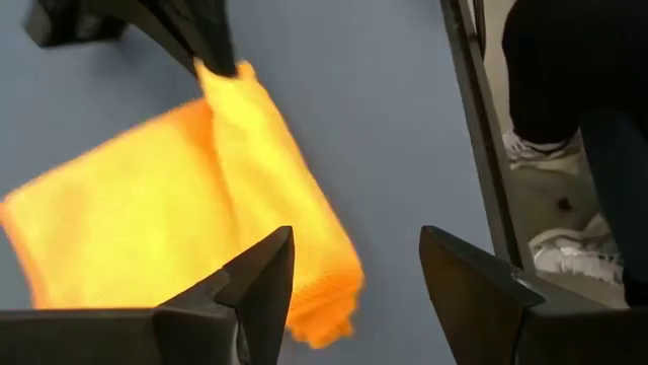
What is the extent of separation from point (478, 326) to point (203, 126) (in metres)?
0.18

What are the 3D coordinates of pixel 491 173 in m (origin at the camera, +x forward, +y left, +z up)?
(0.186, -0.094, 0.006)

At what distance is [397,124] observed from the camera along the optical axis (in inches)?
7.82

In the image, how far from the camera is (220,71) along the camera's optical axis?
178 millimetres

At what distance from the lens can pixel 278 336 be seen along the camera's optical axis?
0.09 meters

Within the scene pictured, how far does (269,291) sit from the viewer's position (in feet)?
0.25

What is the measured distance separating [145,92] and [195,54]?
53 millimetres

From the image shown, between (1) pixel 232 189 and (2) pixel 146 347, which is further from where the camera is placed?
(1) pixel 232 189

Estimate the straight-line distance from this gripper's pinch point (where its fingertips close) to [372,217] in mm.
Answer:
73

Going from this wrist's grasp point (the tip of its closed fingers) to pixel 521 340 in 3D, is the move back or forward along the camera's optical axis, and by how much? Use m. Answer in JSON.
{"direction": "back", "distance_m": 0.051}

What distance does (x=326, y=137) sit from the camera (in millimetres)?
196

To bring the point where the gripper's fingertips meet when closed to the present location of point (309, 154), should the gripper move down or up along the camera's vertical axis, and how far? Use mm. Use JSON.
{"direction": "up", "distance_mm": 37}

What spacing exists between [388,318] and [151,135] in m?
0.17

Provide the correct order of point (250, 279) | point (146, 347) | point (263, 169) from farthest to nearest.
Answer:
point (263, 169) > point (250, 279) > point (146, 347)

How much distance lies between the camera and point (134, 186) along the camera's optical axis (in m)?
0.18

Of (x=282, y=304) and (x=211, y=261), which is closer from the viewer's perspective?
(x=282, y=304)

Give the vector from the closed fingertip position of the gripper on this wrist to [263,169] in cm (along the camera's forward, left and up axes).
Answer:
(5.7, 4.2, 2.7)

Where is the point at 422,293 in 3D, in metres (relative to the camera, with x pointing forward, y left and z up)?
(0.166, -0.049, -0.055)

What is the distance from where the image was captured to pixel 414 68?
21.1 centimetres

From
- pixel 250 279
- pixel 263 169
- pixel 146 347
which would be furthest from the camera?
pixel 263 169

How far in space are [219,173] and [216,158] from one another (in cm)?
1.0

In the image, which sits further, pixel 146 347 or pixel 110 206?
pixel 110 206

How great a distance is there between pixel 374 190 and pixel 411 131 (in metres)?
0.04

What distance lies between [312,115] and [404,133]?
0.06 metres

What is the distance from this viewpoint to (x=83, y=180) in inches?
7.27

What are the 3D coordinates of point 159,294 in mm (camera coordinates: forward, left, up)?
(166, 86, -56)

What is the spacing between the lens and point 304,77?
0.21 metres
